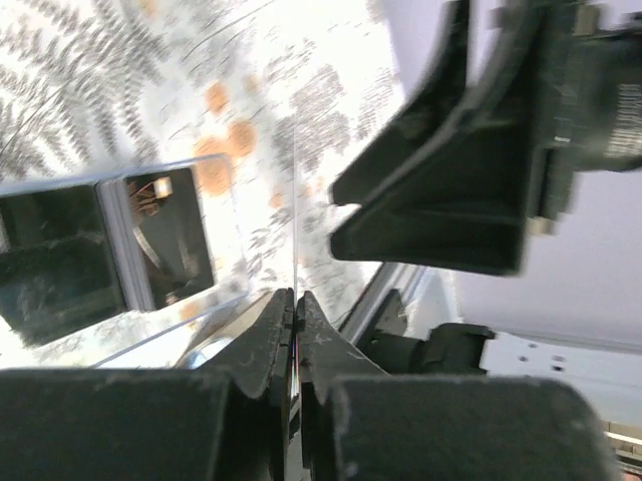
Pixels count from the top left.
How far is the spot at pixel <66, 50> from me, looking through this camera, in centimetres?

24.9 cm

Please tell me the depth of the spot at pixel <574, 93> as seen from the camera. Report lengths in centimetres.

15.3 cm

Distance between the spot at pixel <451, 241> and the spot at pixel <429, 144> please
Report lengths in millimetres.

43 mm

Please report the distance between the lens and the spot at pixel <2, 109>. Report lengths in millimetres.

222 mm

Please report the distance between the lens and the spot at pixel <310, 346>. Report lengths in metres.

0.093 m

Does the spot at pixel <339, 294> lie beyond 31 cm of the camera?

yes

